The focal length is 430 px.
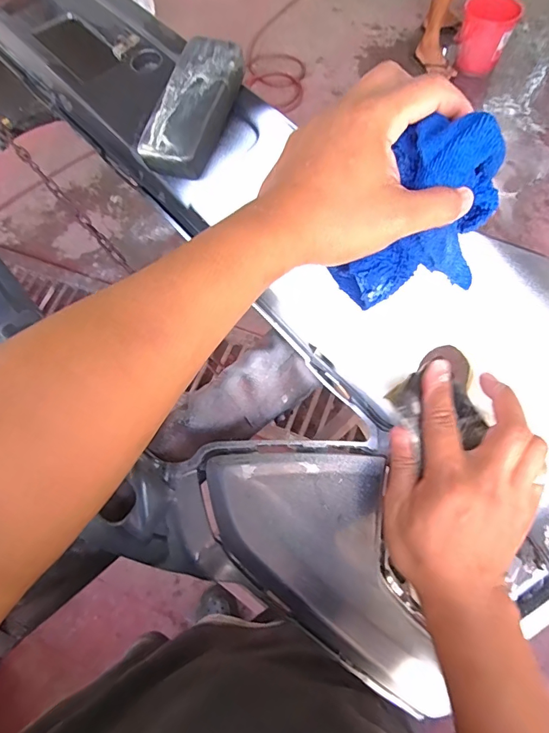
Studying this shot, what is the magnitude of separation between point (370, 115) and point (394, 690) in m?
0.451

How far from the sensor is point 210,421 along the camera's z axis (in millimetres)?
333

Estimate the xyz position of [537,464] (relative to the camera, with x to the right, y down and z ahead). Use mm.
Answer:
(182, 68, 297)

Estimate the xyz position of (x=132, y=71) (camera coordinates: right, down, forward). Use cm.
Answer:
(-12.6, -26.1, 38.0)

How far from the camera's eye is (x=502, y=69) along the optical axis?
218.4 centimetres

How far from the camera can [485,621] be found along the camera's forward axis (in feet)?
0.930

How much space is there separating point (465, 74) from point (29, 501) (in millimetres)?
2762

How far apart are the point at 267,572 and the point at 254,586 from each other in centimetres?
2.1

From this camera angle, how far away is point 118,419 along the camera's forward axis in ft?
0.676

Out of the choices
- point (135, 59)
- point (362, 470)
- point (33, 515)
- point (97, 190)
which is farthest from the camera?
point (97, 190)

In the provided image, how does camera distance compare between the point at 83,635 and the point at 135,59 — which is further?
the point at 83,635

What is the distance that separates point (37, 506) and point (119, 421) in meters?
0.049

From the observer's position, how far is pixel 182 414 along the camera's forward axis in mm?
336

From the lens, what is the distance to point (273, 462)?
318 mm

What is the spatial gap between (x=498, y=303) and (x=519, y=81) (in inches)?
100.90

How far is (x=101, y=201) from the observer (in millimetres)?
1845

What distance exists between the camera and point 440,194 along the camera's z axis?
26.1 centimetres

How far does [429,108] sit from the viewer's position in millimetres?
260

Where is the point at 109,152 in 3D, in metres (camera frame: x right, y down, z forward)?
(-0.144, -0.187, 0.375)

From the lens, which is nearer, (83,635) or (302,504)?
(302,504)

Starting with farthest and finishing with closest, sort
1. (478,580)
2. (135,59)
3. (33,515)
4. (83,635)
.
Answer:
1. (83,635)
2. (135,59)
3. (478,580)
4. (33,515)

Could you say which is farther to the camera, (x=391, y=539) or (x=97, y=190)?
(x=97, y=190)

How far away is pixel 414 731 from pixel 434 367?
1.325ft
